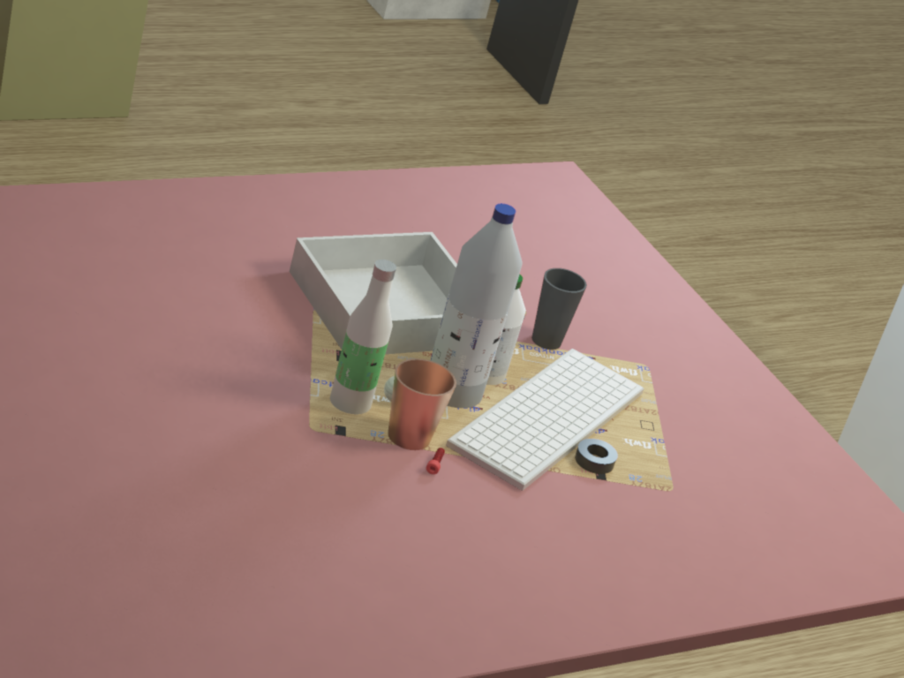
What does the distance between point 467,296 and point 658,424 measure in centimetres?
38.6

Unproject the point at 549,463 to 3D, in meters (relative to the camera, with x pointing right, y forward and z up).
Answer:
(0.137, 2.950, -0.174)

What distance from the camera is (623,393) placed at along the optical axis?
3.139m

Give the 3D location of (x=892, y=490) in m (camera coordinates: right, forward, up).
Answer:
(0.905, 4.334, -0.311)

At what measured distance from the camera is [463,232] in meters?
3.459

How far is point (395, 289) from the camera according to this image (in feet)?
10.685

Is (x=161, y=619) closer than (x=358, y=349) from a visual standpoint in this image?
Yes

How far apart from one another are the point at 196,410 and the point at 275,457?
0.136 m

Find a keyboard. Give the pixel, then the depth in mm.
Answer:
[545,418], 3032 mm

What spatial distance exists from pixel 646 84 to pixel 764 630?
342.1cm

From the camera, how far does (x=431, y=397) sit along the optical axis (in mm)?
2858

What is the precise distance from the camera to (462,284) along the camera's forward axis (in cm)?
293.7

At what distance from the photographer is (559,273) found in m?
3.208

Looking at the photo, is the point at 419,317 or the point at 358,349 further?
the point at 419,317

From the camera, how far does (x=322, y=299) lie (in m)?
3.133

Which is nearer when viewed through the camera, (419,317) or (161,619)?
(161,619)

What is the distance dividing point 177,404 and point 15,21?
2228 mm

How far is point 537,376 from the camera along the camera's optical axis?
10.254ft
